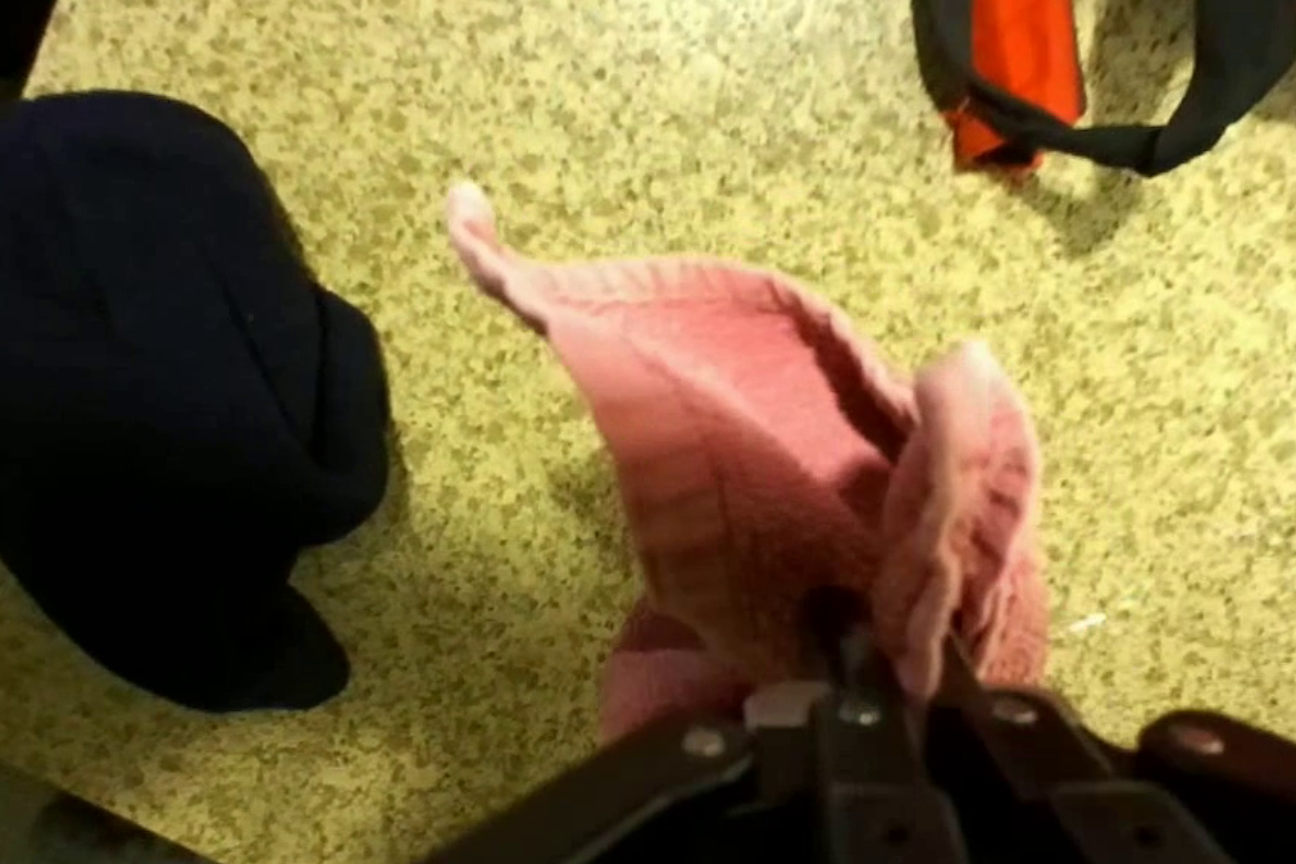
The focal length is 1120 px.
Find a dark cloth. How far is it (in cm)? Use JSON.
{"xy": [150, 406], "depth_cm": 35.1}
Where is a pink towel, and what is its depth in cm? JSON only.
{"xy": [814, 475], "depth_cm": 15.9}
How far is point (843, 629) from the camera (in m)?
0.15
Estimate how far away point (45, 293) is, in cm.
33.6
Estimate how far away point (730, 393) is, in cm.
15.8
